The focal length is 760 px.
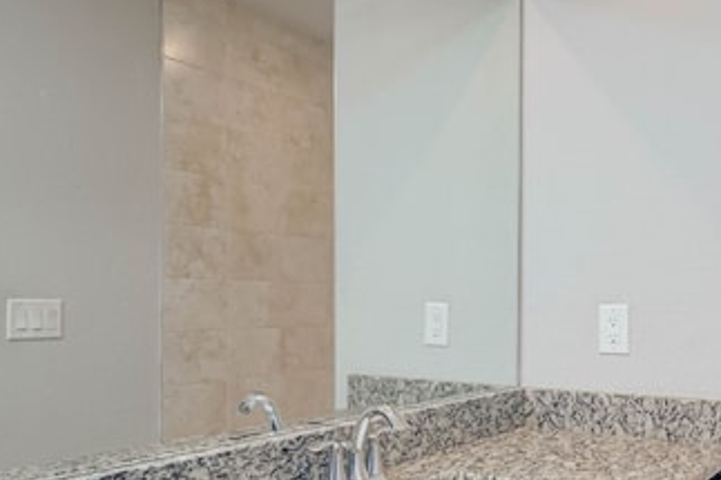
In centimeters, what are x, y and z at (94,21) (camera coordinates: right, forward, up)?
(-36, 113, 30)

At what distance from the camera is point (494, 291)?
1919 mm

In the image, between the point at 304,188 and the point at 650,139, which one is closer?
the point at 304,188

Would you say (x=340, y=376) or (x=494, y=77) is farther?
(x=494, y=77)

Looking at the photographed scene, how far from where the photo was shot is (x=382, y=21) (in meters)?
1.73

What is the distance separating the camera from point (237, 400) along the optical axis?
4.20ft

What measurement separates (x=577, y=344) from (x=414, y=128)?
66cm

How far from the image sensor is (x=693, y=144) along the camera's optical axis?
1.66m

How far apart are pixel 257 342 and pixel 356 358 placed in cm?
30

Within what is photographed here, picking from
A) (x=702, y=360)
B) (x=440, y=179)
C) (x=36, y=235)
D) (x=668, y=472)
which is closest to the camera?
(x=36, y=235)

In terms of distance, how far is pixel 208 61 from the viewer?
1.27m

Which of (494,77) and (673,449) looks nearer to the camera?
(673,449)

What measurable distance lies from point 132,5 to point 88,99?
0.17 m

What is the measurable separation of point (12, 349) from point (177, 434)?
289 millimetres

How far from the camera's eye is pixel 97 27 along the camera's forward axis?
1133mm

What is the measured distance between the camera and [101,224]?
1.10m

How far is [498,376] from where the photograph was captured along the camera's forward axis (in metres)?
1.88

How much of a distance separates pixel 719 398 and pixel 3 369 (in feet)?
4.48

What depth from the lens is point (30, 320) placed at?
3.36 ft

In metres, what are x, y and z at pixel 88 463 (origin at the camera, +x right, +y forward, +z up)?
(-0.36, 1.07, -0.30)

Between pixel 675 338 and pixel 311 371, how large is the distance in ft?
2.72

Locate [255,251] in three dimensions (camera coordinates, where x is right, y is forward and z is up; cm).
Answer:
(-17, 134, -2)

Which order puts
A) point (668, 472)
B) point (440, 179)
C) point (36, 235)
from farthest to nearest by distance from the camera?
point (440, 179), point (668, 472), point (36, 235)
